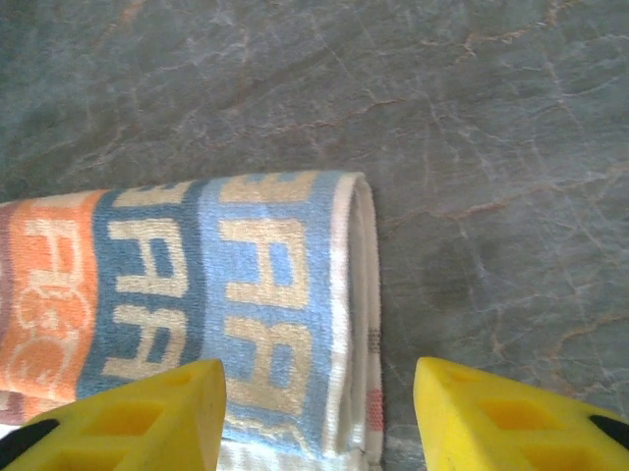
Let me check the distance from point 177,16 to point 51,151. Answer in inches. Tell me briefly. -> From point 177,16 to point 51,151 it is 4.5 in.
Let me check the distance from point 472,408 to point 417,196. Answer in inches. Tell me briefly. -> From point 472,408 to point 417,196 it is 4.1 in.
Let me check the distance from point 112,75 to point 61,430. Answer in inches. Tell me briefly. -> From point 112,75 to point 61,430 it is 8.7 in.
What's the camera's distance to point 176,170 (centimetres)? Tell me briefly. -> The camera is separated from point 176,170 by 20.2 cm.
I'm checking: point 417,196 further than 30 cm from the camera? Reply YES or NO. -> NO.
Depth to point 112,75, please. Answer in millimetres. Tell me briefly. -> Along the camera's viewing axis, point 112,75 is 224 mm out.
